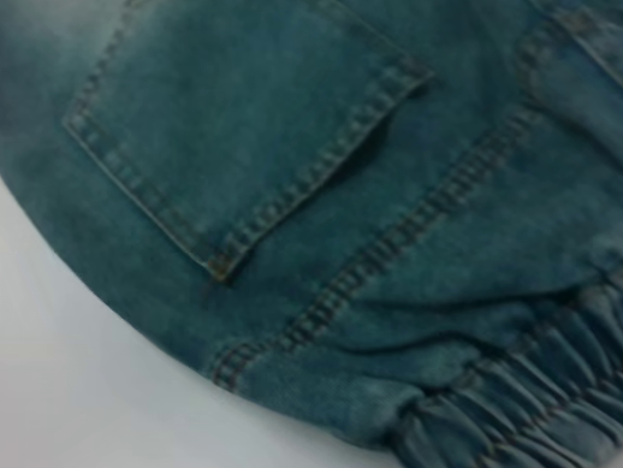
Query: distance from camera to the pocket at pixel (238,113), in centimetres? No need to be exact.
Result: Around 31 centimetres.
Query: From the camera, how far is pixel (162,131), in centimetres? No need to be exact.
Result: Somewhere near 31 centimetres.
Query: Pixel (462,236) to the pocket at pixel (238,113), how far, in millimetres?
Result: approx 109 millimetres
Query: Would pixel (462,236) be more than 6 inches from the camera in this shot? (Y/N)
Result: Y
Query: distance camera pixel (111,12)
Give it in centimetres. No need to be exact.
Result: I'd estimate 35 centimetres.
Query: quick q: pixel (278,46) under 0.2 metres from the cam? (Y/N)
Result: N
